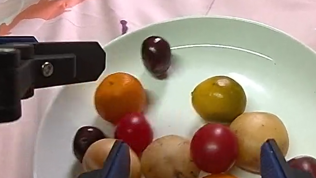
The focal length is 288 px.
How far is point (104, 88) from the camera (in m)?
0.23
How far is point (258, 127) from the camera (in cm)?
19.1
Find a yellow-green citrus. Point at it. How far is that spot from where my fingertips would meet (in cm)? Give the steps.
Where the fingertips would meet: at (198, 152), depth ≈ 12.9 cm
Yellow-green citrus: at (217, 97), depth ≈ 21.1 cm
Forward = object depth - fingertip depth = 21.1 - 12.9 = 8.2 cm
Right of the fingertips ≈ 1.5 cm
Down from the fingertips ≈ -1.9 cm
Distance = sqrt(forward^2 + right^2 + down^2) = sqrt(8.2^2 + 1.5^2 + (-1.9)^2) = 8.5 cm
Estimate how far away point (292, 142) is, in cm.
21.1
